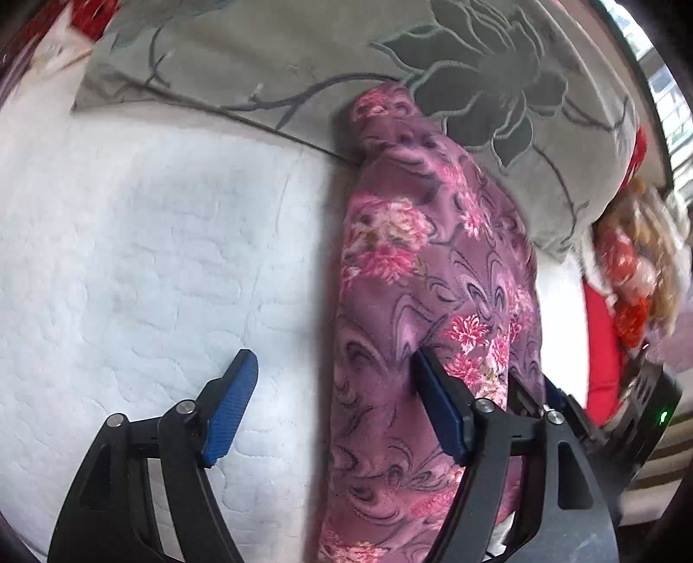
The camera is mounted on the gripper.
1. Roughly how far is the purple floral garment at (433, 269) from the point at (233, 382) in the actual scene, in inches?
4.1 in
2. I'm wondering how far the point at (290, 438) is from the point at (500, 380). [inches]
4.7 in
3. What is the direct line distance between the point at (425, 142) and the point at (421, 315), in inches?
4.5 in
